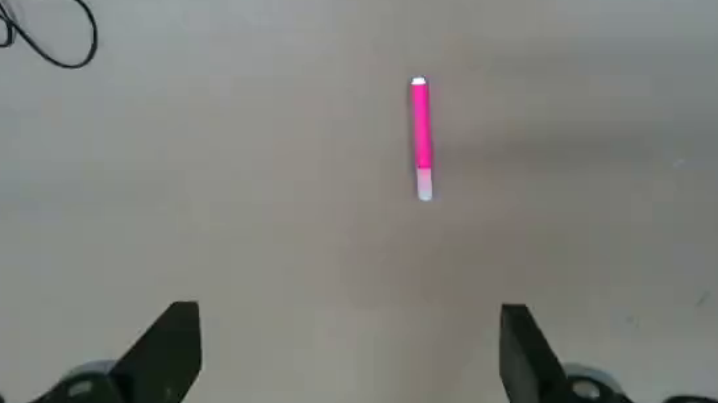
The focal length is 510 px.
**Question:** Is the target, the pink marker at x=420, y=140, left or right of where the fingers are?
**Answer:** right

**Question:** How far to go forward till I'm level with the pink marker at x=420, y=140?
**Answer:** about 0.395 m

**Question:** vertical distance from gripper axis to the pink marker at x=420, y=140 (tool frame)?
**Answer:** 0.007 m up

